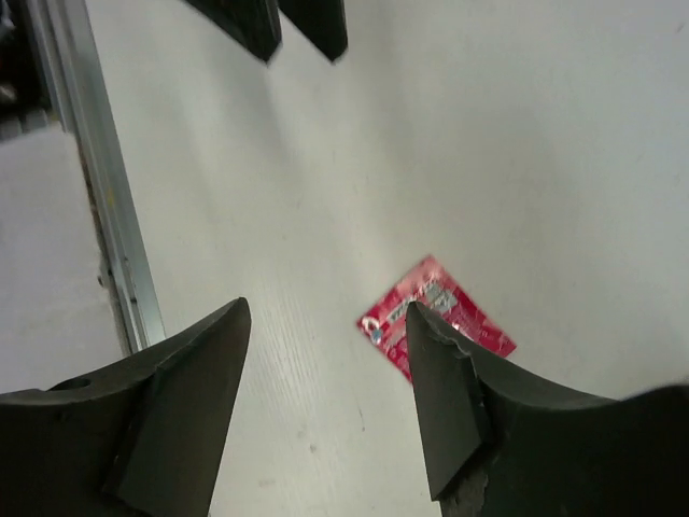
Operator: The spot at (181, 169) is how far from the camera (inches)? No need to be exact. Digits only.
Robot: 16
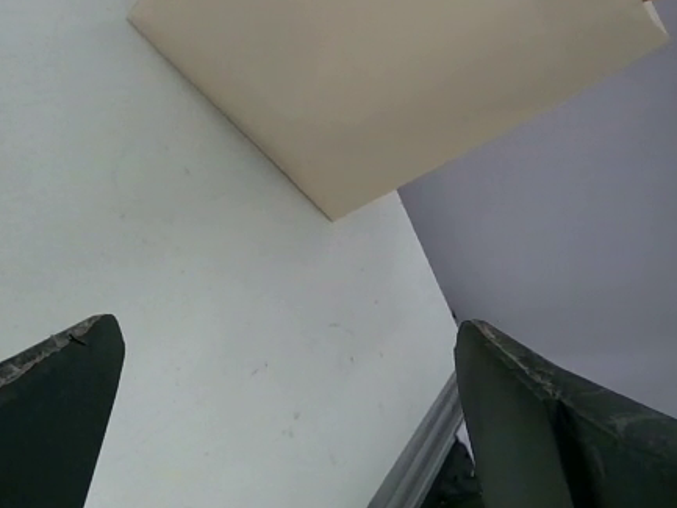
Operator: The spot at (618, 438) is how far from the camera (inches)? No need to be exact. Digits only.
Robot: 3
